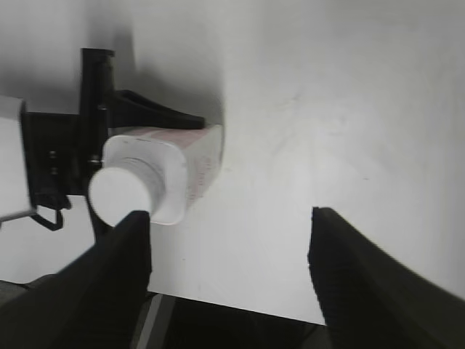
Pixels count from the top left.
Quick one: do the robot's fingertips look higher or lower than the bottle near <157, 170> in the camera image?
In the camera image, the robot's fingertips appear lower than the bottle near <157, 170>.

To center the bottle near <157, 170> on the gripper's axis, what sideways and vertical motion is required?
Move the gripper 1.7 inches to the left and 0.9 inches down.

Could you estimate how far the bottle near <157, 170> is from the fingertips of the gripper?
Around 4.4 inches, I'd say.

